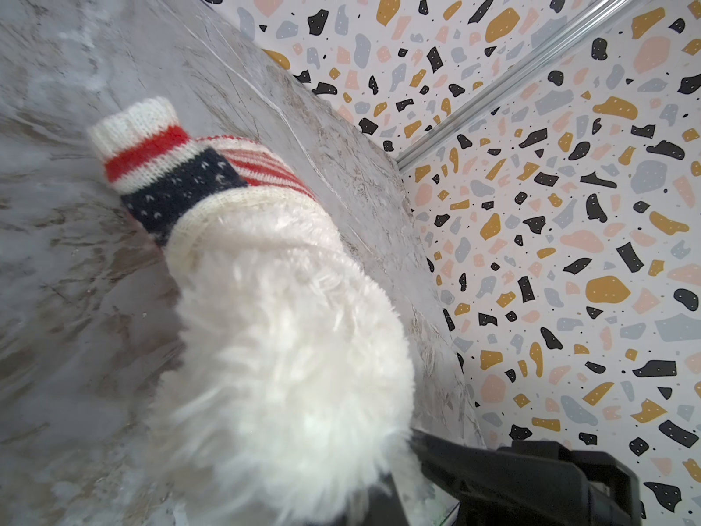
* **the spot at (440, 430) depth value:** 0.48 m.
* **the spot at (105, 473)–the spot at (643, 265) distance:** 0.81 m.
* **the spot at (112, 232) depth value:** 0.23 m.
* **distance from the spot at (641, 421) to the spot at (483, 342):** 0.29 m.
